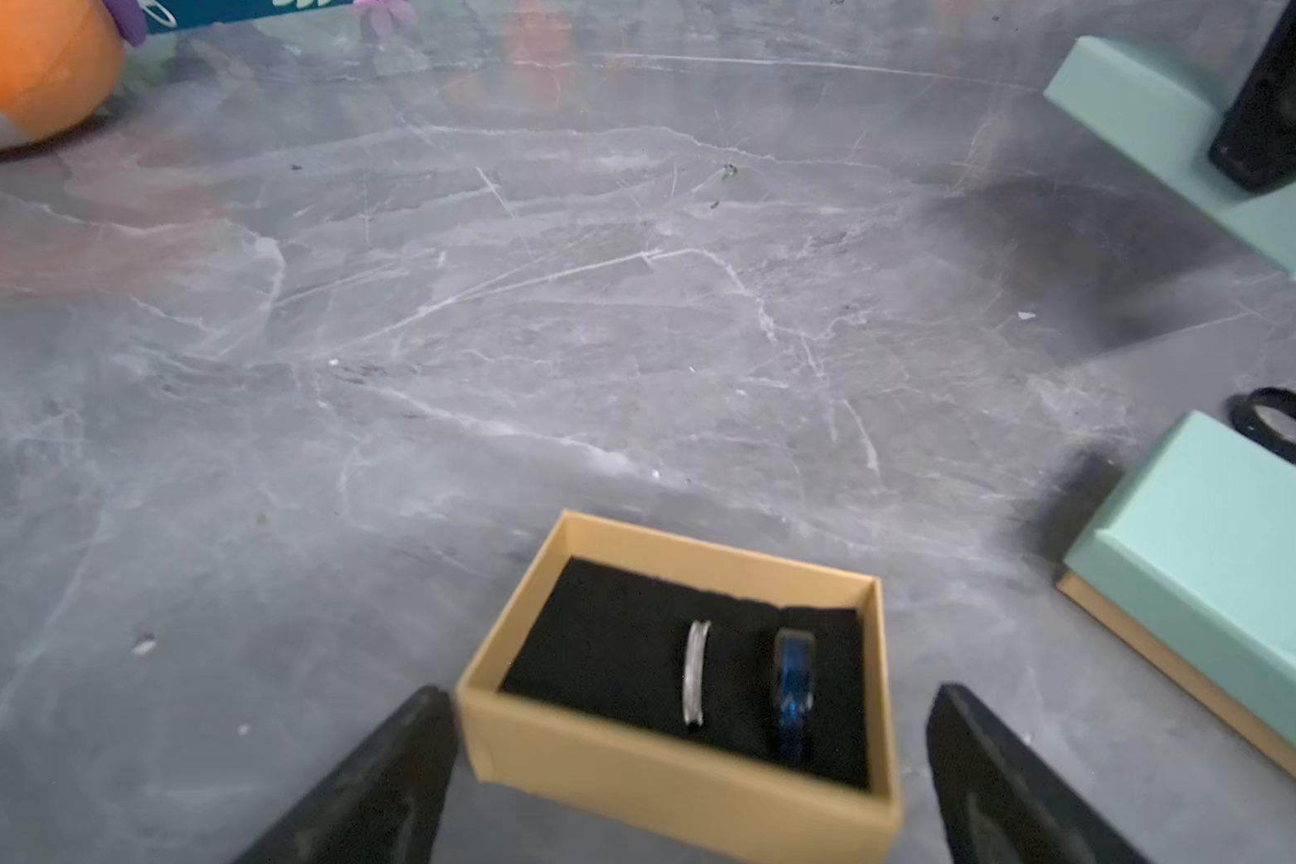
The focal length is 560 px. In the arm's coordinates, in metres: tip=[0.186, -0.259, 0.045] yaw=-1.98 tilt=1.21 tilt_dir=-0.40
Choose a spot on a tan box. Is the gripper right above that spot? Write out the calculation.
Tan box: at (790, 823)
Where the gripper would land: (702, 735)
Error right in the picture ≈ 0.016 m
Error up in the picture ≈ -0.012 m
Picture right, in the arm's axes = (cos(yaw), sin(yaw)) = (cos(-1.98), sin(-1.98)) = (-0.398, -0.917)
Picture up, in the arm's axes = (-sin(yaw), cos(yaw)) = (0.917, -0.398)
Move = error right × picture right + error up × picture up = 0.016 × (-0.398, -0.917) + (-0.012) × (0.917, -0.398) = (-0.017, -0.010) m
New position = tip + move = (0.186, -0.259) + (-0.017, -0.010) = (0.169, -0.269) m
Distance to move = √((-0.017)² + (-0.010)²) = 0.01972 m
Lined up (within 0.02 m)? 0.01972 < 0.02, so yes
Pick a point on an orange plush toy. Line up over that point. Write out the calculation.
Orange plush toy: at (48, 36)
Where the gripper would land: (702, 735)
Error right in the picture ≈ -0.318 m
Error up in the picture ≈ 0.278 m
Picture right, in the arm's axes = (cos(yaw), sin(yaw)) = (cos(-1.98), sin(-1.98)) = (-0.398, -0.917)
Picture up, in the arm's axes = (-sin(yaw), cos(yaw)) = (0.917, -0.398)
Move = error right × picture right + error up × picture up = -0.318 × (-0.398, -0.917) + 0.278 × (0.917, -0.398) = (0.381, 0.181) m
New position = tip + move = (0.186, -0.259) + (0.381, 0.181) = (0.567, -0.078) m
Distance to move = √(0.381² + 0.181²) = 0.422 m
Already lined up (within 0.02 m)? 0.422 ≥ 0.02, so no
